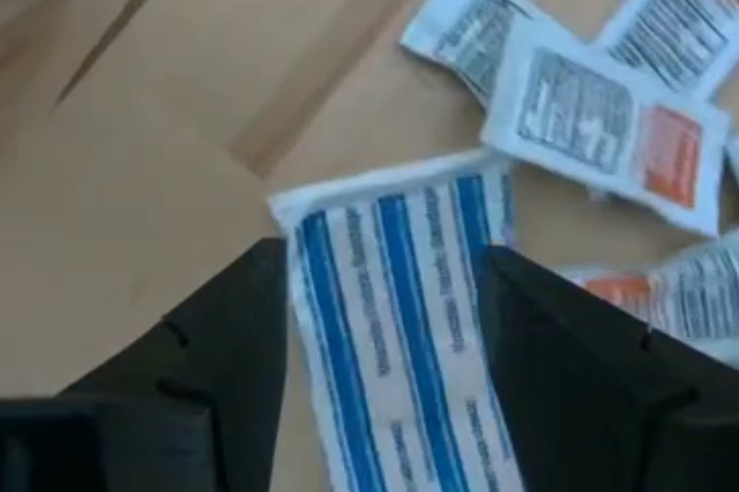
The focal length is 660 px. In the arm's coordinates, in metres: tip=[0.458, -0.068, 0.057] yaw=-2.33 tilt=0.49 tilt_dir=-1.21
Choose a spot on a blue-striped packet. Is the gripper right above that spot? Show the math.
Blue-striped packet: pixel (391, 228)
Where the gripper would land: (344, 258)
Offset right in the picture ≈ 0.011 m
Offset up in the picture ≈ 0.006 m
Picture right, in the arm's axes = (cos(yaw), sin(yaw)) = (cos(-2.33), sin(-2.33)) = (-0.688, -0.725)
Picture up, in the arm's axes = (-sin(yaw), cos(yaw)) = (0.725, -0.688)
Move = offset right × picture right + offset up × picture up = 0.011 × (-0.688, -0.725) + 0.006 × (0.725, -0.688) = (-0.003, -0.012) m
New position = tip + move = (0.458, -0.068) + (-0.003, -0.012) = (0.455, -0.080) m
Length of the move = √((-0.003)² + (-0.012)²) = 0.012 m
Lined up (within 0.02 m)? 0.012 < 0.02, so yes
